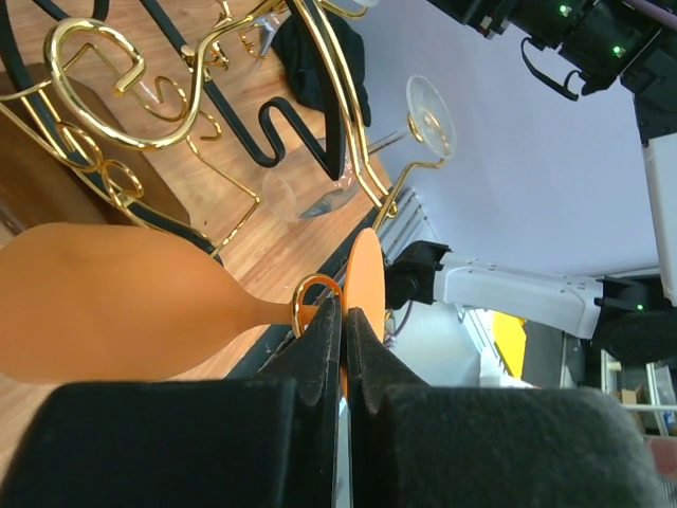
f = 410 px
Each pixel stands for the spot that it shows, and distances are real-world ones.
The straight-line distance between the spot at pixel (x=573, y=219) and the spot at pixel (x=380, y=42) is 48 centimetres.
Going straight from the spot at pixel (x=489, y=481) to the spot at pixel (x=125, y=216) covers 41 centimetres.
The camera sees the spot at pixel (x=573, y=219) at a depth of 75 centimetres.
